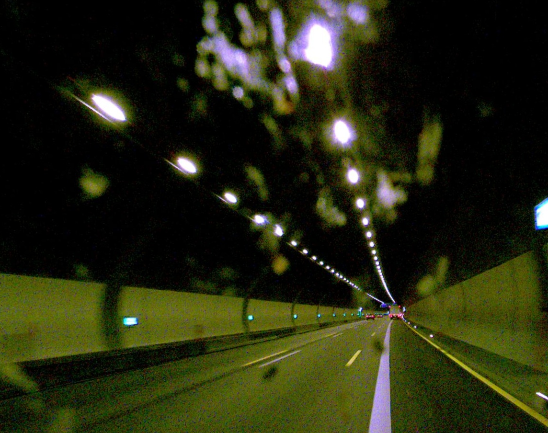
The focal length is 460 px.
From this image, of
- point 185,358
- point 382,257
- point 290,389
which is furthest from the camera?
point 382,257

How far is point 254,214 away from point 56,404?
809 inches

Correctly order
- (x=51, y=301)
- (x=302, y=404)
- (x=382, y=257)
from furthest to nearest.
(x=382, y=257), (x=51, y=301), (x=302, y=404)

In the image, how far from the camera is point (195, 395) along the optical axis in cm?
897

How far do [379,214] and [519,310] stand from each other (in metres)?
15.0

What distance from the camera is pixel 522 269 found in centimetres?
1186

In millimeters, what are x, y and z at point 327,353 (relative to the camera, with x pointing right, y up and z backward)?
(2130, -5266, -17836)

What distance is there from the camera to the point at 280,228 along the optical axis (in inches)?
1333

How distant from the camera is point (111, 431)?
653 centimetres

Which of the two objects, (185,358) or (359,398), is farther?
(185,358)

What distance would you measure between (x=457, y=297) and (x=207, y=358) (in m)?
14.4

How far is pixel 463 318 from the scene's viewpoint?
22.1 metres

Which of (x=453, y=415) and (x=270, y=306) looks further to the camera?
(x=270, y=306)

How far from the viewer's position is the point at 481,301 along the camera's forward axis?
17988 mm

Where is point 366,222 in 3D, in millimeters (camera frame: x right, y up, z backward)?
(6213, -321, -30543)

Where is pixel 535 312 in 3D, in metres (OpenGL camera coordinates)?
(6.82, -2.35, -10.85)

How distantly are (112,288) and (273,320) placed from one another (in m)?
29.9

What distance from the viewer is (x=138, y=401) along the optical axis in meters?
8.79

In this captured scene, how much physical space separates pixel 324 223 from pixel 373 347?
1584cm

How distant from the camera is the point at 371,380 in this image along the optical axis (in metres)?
10.00

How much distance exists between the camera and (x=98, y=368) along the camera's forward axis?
50.9ft

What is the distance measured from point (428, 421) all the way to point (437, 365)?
22.5 feet
